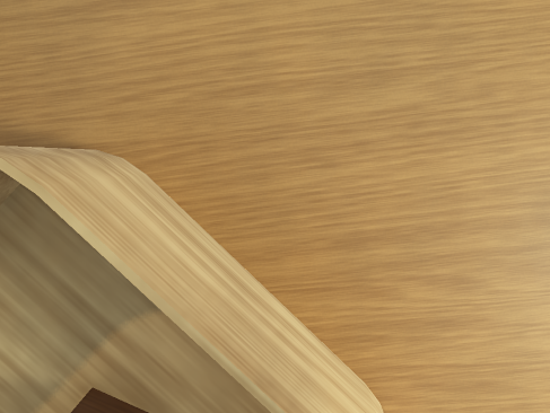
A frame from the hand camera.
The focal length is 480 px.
In this picture, how far from the camera is the point at (312, 124) (centimeters)?
approximately 18.0 centimeters

Which sits further from the lens, the point at (334, 402) or the point at (78, 270)?
the point at (78, 270)

Find the distance between the point at (399, 134) and the camera. Use centimeters.
approximately 17.9 centimeters

Please determine how far apart the point at (457, 359) and the point at (399, 134) are. Use centimeters.
approximately 9.1 centimeters

